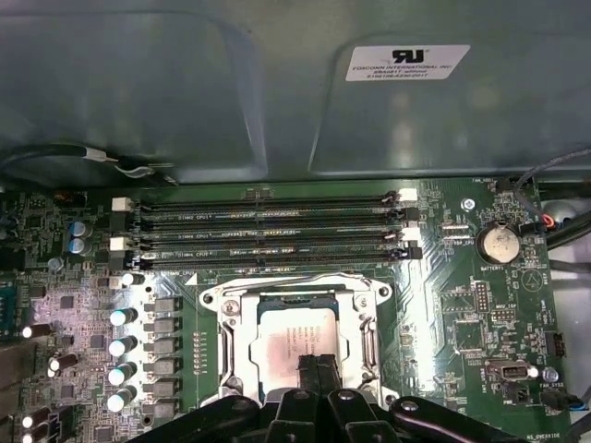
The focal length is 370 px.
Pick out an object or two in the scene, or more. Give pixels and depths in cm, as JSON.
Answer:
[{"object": "cpu", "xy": [295, 334], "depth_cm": 18.8}]

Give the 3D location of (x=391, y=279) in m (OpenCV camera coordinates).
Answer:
(0.054, 0.029, 0.202)

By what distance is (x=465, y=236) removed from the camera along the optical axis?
0.207 m

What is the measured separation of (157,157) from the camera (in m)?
0.174

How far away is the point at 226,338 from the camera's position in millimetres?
190

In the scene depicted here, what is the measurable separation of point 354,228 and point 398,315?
5.3cm

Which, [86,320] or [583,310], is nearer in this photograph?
[86,320]

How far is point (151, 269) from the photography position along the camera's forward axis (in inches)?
7.75

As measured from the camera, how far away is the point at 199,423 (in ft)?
0.313

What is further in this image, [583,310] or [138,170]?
[583,310]

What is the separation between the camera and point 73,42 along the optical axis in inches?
3.50

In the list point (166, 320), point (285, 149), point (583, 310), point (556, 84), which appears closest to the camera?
point (556, 84)

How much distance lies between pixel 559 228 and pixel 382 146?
0.455 feet

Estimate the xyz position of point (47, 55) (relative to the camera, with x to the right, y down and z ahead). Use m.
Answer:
(-0.064, -0.044, 0.094)

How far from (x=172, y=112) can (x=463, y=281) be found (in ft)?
0.563

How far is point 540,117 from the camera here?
0.139 metres

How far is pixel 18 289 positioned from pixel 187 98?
0.157 meters

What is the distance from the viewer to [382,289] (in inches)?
7.90
